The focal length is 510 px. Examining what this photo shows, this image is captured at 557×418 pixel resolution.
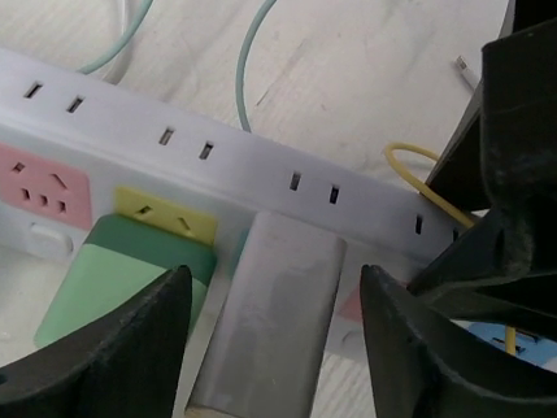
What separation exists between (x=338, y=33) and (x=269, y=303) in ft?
0.547

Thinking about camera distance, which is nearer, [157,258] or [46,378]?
[46,378]

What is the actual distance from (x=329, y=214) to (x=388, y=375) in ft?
0.179

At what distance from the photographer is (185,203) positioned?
151mm

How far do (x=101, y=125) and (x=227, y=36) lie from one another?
114mm

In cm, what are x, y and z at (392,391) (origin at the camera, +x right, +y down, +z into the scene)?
(2.3, 3.7, 10.4)

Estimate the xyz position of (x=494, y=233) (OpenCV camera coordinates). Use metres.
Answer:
(0.045, 0.005, 0.103)

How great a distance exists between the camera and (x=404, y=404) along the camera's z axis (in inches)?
3.69

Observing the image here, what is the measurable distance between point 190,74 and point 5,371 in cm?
17.9

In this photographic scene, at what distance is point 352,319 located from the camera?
7.14 inches

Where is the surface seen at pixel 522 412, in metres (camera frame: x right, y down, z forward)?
(0.022, 0.018, 0.045)

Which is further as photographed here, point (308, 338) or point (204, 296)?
point (204, 296)

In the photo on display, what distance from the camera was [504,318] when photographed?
13.8 centimetres

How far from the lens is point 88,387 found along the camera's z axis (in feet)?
0.255

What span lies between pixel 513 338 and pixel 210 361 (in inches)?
3.72

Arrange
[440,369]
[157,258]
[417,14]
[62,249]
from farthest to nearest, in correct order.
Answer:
[417,14] → [62,249] → [157,258] → [440,369]

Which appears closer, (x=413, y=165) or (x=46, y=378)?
(x=46, y=378)

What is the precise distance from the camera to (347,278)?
0.162 meters

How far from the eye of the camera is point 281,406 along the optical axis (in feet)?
0.383

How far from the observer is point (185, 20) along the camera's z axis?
0.793ft

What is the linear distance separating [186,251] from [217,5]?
142 mm

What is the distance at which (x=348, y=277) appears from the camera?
16.2 centimetres

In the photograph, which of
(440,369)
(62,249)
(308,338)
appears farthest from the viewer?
(62,249)
